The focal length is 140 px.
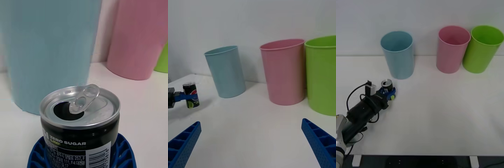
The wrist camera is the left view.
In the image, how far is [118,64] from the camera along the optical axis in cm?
41.6

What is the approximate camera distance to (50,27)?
6.60 inches

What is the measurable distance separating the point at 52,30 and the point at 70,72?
6.6 centimetres

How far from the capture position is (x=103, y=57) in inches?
19.59

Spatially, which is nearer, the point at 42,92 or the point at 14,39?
the point at 14,39

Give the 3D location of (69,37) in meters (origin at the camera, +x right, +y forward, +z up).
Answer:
(-0.019, 0.183, 0.061)

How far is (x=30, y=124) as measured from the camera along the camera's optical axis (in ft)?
0.732

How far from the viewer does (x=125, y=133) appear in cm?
22.9

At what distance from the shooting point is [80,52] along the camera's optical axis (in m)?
0.207

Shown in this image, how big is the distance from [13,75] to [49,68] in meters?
0.066

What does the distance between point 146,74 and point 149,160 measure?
0.278 m

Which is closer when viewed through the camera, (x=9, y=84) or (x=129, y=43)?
(x=9, y=84)

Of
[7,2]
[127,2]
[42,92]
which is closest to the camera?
[7,2]

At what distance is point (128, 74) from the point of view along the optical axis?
41.0cm

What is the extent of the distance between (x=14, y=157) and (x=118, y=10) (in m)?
0.409

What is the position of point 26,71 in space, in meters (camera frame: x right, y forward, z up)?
(-0.084, 0.199, 0.018)

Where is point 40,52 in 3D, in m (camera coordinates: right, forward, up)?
(-0.057, 0.183, 0.041)

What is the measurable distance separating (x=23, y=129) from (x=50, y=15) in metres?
0.168

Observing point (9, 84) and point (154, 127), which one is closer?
point (154, 127)

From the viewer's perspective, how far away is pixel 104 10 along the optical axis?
1.348ft

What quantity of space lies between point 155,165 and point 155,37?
0.297 m

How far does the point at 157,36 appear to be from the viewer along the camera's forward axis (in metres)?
0.352

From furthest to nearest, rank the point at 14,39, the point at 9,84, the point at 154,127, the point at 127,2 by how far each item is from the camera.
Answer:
1. the point at 127,2
2. the point at 9,84
3. the point at 154,127
4. the point at 14,39
